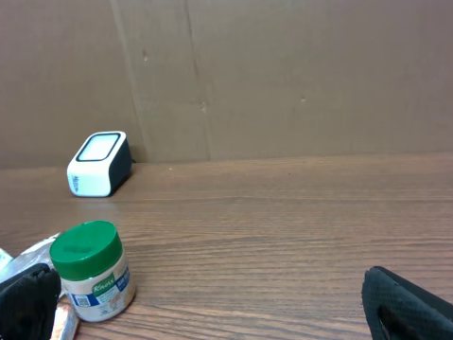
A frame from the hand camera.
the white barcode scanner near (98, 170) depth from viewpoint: 21.9 inches.
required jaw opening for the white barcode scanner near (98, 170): 4.5 inches.
